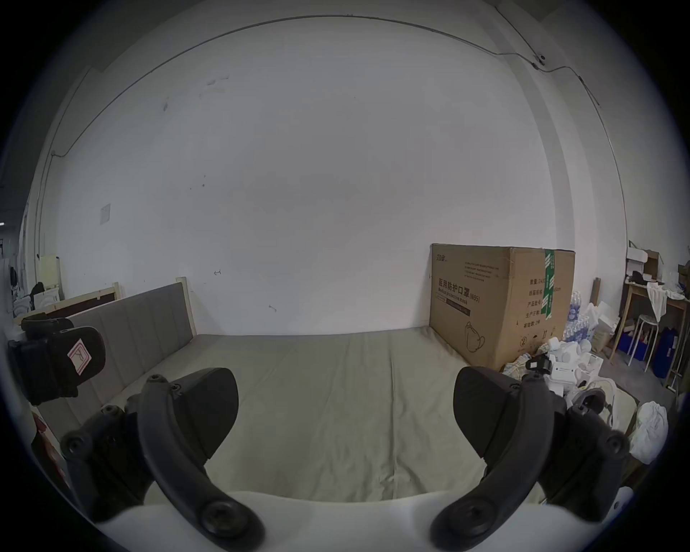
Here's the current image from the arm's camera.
Prompt: Estimate how far from the lens the spot at pixel column 238, row 242 is. A rough figure will do.
Response: 1038 millimeters.

Prompt: The spot at pixel column 404, row 267 is how far from the camera? A rough figure will do.
Response: 1113 millimeters.

Prompt: Could you tell me how far apart the spot at pixel column 225, row 274 and the spot at pixel column 418, row 370 really are? A rough figure will do.
Response: 1116 millimeters.

